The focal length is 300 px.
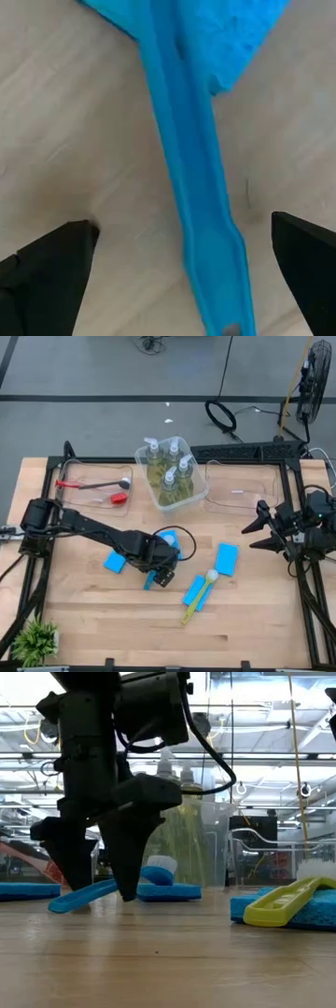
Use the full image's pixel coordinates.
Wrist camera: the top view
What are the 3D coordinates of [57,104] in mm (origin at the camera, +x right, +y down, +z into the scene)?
(-33, -19, 88)

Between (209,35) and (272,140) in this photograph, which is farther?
(272,140)

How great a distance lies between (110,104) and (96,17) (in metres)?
0.024

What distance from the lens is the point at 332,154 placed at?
0.354 ft

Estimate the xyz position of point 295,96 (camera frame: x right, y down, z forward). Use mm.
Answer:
(41, -23, 100)

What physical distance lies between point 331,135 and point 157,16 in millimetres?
71

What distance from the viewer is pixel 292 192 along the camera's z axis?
109 mm

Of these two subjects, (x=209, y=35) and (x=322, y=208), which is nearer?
(x=209, y=35)

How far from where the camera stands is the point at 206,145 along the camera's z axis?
0.303 feet

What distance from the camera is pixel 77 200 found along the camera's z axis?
0.315ft

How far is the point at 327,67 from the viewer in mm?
100

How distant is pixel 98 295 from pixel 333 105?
4.09 inches

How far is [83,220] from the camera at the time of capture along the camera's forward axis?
9.9 centimetres

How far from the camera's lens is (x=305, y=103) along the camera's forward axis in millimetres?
101

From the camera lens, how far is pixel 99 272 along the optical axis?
10.4 cm

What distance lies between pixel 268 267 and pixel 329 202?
0.033 metres

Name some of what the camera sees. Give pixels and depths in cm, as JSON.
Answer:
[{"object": "blue dish brush", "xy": [189, 177], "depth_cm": 9.5}]
